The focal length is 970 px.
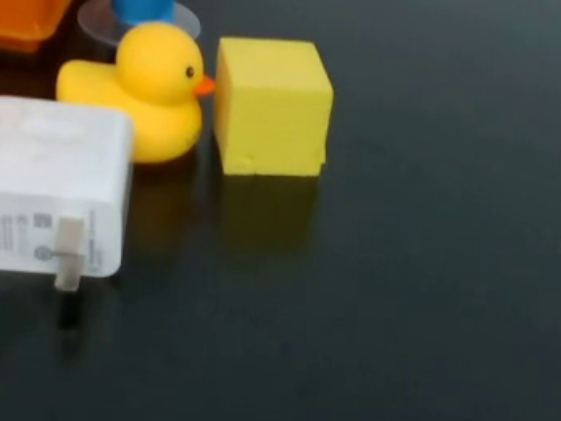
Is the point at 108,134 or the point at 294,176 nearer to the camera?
the point at 108,134

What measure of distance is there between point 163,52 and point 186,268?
0.08 metres

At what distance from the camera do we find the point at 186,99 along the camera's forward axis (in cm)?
36.8

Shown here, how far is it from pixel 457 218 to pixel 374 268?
51mm

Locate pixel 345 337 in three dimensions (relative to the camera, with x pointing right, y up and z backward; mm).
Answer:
(21, -42, -317)

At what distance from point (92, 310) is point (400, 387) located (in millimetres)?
100

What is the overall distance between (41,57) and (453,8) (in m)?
0.23

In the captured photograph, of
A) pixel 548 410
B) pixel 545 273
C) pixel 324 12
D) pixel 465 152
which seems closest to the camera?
pixel 548 410

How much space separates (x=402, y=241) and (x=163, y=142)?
0.10m

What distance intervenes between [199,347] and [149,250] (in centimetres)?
4.7

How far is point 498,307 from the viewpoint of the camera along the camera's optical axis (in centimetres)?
34.2

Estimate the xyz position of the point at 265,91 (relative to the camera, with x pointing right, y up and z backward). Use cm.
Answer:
(-0.5, 4.3, -36.0)

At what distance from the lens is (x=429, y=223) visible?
1.230 feet

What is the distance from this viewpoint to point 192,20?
0.47m

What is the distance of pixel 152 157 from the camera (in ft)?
1.22

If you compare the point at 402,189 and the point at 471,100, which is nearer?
the point at 402,189

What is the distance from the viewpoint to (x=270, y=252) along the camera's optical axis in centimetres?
34.5

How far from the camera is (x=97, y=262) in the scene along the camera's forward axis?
0.32m

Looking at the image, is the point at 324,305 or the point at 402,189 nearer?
the point at 324,305

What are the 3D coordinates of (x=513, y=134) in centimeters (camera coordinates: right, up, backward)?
(10.4, 3.4, -43.9)

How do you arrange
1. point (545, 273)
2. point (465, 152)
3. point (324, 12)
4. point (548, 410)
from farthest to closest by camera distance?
point (324, 12)
point (465, 152)
point (545, 273)
point (548, 410)

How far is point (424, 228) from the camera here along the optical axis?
14.64 inches

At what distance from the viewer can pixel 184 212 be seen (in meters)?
0.35
